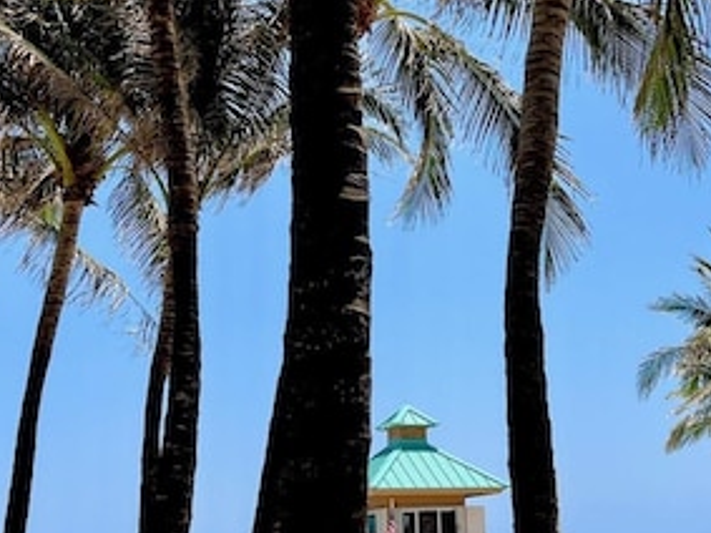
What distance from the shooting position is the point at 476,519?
26.6 m

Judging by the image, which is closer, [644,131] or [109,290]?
[644,131]

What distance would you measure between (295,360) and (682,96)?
296 inches

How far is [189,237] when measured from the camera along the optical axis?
982cm

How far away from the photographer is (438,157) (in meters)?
15.7

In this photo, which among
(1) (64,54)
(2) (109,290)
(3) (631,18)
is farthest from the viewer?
(2) (109,290)

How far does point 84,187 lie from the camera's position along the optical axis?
16393mm

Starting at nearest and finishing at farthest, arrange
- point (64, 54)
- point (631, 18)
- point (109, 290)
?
point (631, 18)
point (64, 54)
point (109, 290)

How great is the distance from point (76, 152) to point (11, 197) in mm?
2838

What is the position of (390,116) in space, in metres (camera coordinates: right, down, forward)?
(0.50, -2.09, 16.45)

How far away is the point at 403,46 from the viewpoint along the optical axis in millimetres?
14658

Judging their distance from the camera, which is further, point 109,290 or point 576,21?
point 109,290

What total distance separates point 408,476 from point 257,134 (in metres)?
13.3

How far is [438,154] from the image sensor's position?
1570cm

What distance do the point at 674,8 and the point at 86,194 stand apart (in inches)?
365

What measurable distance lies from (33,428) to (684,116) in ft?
30.6

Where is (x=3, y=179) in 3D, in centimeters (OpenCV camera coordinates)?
(-523, -131, 1793)

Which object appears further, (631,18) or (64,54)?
(64,54)

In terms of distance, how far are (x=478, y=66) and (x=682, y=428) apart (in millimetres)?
28547

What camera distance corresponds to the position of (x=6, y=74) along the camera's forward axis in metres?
15.2

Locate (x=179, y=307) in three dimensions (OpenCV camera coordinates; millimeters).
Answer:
(-1432, 333, 9818)

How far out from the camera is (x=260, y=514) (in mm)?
11039

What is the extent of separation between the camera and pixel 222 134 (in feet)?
44.0
